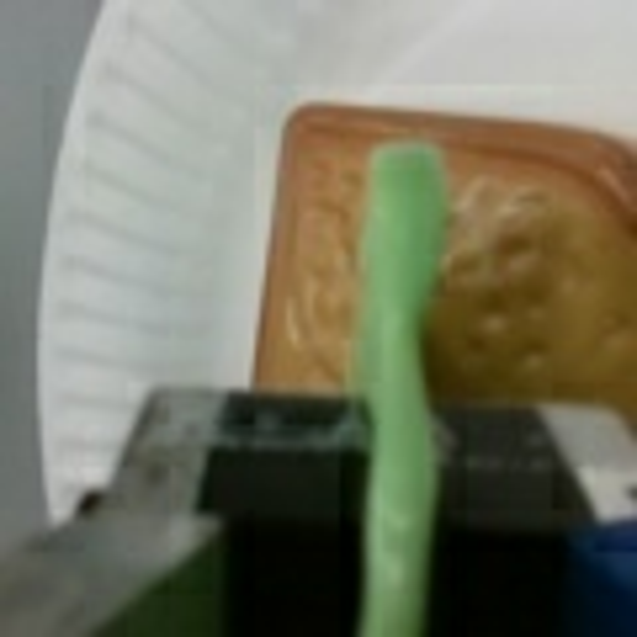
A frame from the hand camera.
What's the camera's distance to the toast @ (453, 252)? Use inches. 3.8
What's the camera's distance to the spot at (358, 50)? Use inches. 4.7
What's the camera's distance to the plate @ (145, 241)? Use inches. 5.7
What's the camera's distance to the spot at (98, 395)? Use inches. 6.2
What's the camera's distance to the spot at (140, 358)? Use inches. 6.0
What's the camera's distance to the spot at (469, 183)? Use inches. 3.7
